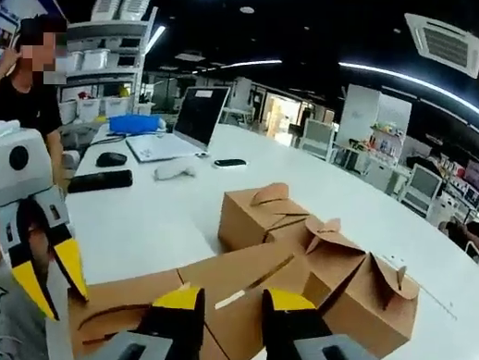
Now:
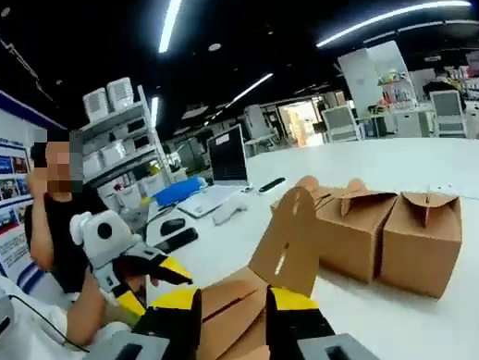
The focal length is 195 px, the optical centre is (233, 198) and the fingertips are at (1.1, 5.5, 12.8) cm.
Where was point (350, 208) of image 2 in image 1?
[317, 247]
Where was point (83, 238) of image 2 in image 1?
out of view
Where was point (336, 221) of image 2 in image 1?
[299, 256]
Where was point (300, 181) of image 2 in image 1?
[271, 186]
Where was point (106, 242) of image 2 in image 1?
[17, 174]
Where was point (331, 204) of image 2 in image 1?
[296, 228]
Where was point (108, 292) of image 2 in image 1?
[5, 252]
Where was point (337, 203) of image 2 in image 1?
[304, 232]
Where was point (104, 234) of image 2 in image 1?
[17, 163]
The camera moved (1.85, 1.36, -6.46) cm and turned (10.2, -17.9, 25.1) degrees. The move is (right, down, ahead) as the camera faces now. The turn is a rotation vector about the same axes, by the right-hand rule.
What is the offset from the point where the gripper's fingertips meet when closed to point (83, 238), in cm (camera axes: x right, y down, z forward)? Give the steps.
Match in image 1: out of view, so can't triangulate
Depth by eye ≈ 18.4 cm
Right of the camera ≈ -18.5 cm
Down from the camera ≈ 4.9 cm
Offset = (right, down, depth) - fingertips = (-18.5, 4.9, 18.4) - (1.1, 5.5, 12.8) = (-19.6, -0.6, 5.6) cm
Would the fingertips close on that exact spot? no
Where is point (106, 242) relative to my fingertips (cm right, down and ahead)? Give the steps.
Match in image 1: (17, 174)
Lens distortion: too large to triangulate
Depth by eye ≈ 19.9 cm
Right of the camera ≈ -15.6 cm
Down from the camera ≈ 5.4 cm
Offset = (right, down, depth) - fingertips = (-15.6, 5.4, 19.9) - (1.1, 5.5, 12.8) = (-16.7, -0.1, 7.1) cm
Would the fingertips close on that exact spot? no
